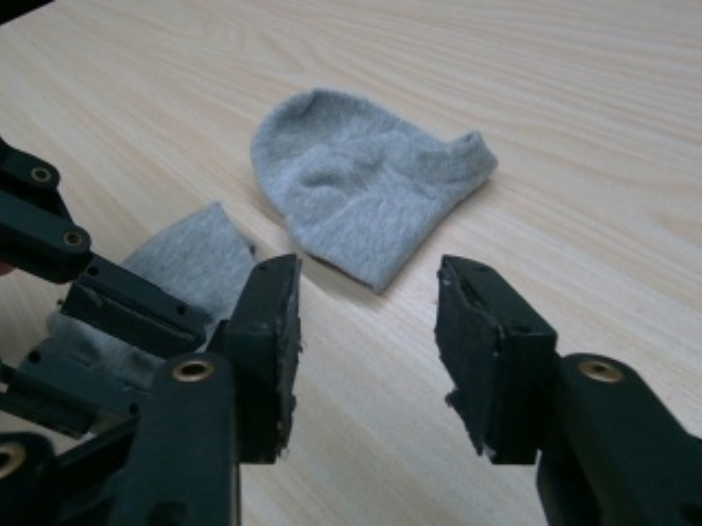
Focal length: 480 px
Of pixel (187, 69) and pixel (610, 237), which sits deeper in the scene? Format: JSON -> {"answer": "pixel (187, 69)"}
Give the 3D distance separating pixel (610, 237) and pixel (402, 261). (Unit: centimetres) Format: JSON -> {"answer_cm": 7.9}
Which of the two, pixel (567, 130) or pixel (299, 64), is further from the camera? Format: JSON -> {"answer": "pixel (299, 64)"}
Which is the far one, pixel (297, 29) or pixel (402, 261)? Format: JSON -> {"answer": "pixel (297, 29)"}
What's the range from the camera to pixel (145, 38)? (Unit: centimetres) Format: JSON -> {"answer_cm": 33.7}
